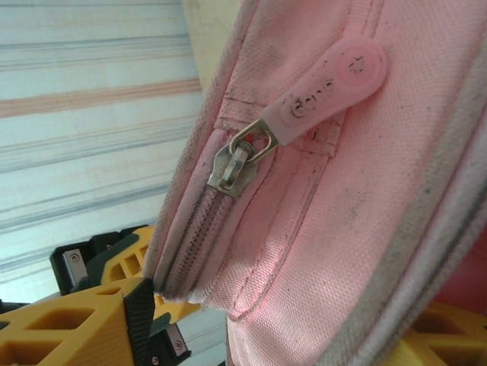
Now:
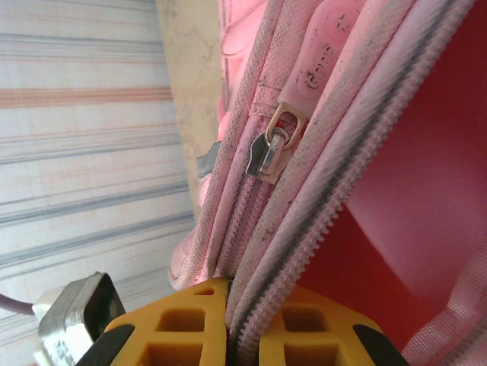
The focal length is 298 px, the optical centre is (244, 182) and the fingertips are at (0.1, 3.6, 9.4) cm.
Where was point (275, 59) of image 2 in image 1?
[242, 70]
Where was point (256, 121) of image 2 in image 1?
[222, 135]
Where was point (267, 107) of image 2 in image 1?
[234, 121]
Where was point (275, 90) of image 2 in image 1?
[242, 103]
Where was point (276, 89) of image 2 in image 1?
[244, 102]
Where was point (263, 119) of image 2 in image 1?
[230, 133]
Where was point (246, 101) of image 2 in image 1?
[210, 113]
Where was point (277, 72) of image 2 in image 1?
[245, 84]
